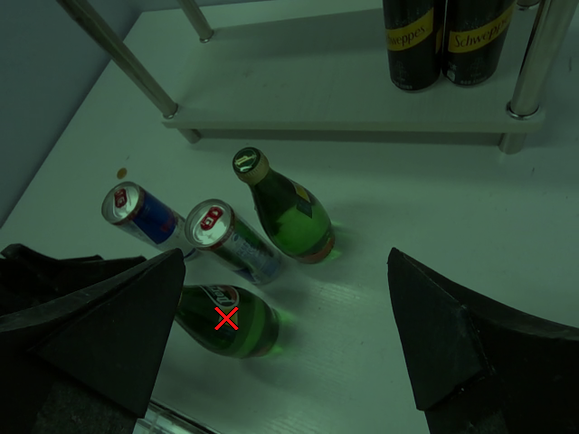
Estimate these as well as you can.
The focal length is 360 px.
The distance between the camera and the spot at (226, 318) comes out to 30.7cm.
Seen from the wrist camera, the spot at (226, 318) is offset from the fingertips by 5.6cm to the left.
